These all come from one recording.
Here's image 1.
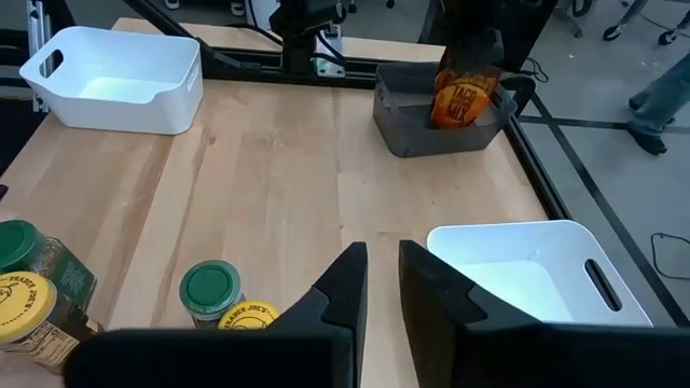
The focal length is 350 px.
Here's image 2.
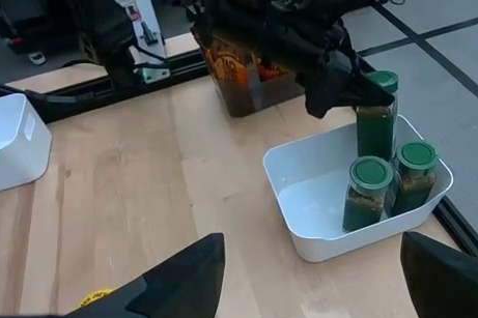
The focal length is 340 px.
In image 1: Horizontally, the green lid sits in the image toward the left.
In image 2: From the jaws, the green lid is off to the right as seen in the photo.
